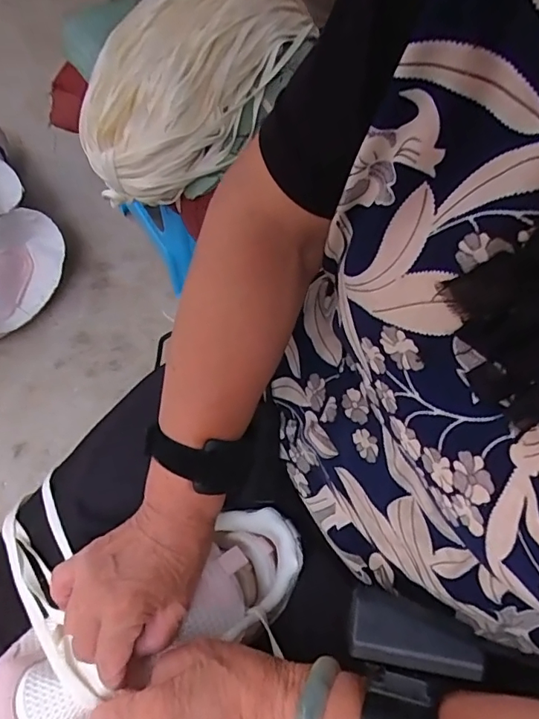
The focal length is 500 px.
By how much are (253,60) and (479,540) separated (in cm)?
59.0

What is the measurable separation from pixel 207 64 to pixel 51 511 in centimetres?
50.8

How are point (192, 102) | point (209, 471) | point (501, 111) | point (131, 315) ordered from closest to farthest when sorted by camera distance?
point (501, 111), point (209, 471), point (192, 102), point (131, 315)

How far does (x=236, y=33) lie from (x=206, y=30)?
0.037 m

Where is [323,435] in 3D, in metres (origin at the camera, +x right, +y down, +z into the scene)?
(0.035, 0.049, 0.322)

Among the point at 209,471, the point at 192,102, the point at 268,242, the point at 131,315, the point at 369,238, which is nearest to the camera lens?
the point at 369,238

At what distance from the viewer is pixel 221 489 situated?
0.323 m

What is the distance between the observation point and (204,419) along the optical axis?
0.306 m

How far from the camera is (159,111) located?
0.557 meters

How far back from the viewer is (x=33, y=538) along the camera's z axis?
395mm

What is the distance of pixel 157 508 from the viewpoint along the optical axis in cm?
32.6

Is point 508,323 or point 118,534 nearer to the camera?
point 508,323

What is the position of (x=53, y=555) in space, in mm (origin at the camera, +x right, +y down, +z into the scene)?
(-166, 151, 383)

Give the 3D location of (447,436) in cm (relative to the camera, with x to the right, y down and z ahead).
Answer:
(8.4, 3.6, 23.9)

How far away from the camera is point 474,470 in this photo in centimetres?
23.0

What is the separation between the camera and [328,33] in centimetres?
23.4

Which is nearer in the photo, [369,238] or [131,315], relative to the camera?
[369,238]

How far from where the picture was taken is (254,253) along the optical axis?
10.99 inches

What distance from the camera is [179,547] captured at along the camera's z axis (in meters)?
0.320

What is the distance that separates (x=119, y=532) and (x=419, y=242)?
0.265m

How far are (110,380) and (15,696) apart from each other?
548 millimetres

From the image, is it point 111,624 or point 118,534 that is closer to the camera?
point 111,624

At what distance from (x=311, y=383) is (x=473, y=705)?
19.5 cm
